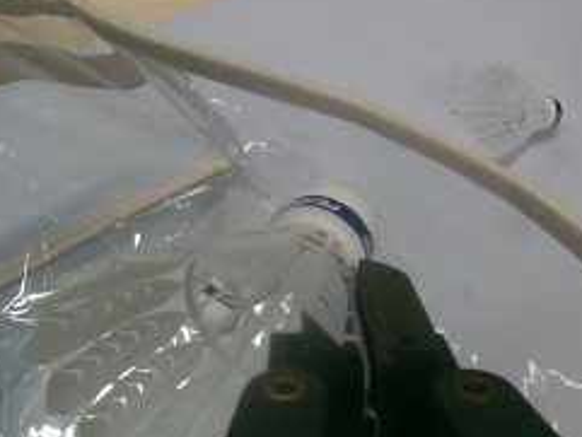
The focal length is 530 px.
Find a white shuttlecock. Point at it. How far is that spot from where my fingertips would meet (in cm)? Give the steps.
Where the fingertips would meet: at (345, 307), depth ≈ 11.4 cm
White shuttlecock: at (508, 112), depth ≈ 39.9 cm
Ahead = object depth - fingertip depth = 39.9 - 11.4 = 28.5 cm
Right of the fingertips ≈ 14.9 cm
Down from the fingertips ≈ -13.0 cm
Straight-line distance = √(ahead² + right² + down²) = √(28.5² + 14.9² + (-13.0)²) = 34.7 cm
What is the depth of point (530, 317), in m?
0.354
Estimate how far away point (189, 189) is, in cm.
33.8
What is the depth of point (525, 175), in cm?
38.7
